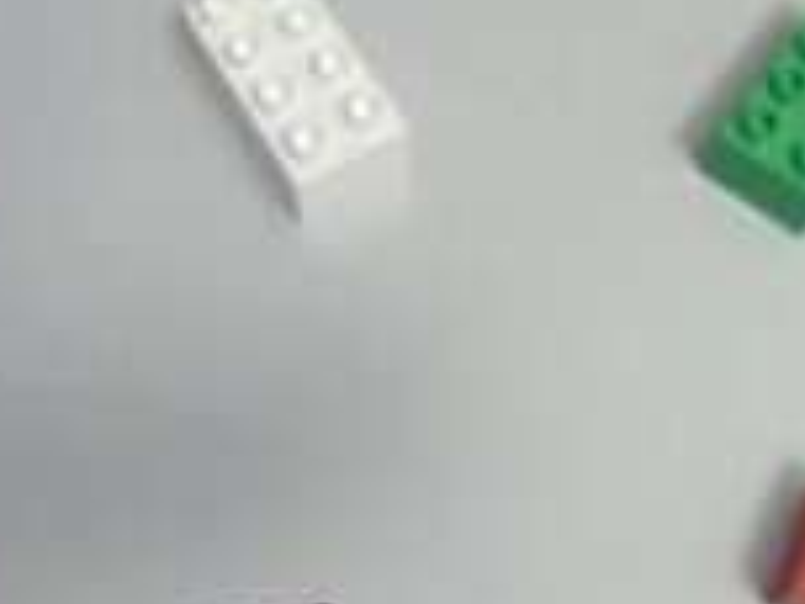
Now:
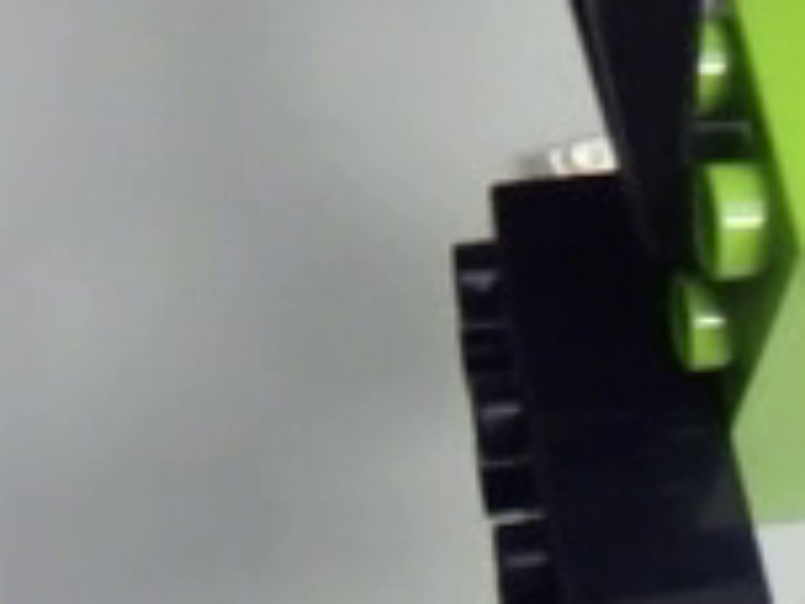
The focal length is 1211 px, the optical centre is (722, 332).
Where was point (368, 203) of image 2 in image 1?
[33, 88]
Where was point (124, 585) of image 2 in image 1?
out of view
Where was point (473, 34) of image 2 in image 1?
out of view
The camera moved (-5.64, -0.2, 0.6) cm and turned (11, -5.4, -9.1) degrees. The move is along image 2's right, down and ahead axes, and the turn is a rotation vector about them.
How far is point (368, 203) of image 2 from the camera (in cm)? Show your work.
Match in image 1: (33, 88)
Lens distortion: too large to triangulate
Depth ≈ 29.5 cm
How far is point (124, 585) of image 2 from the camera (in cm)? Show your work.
Match in image 1: out of view, so can't triangulate
Depth ≈ 22.9 cm
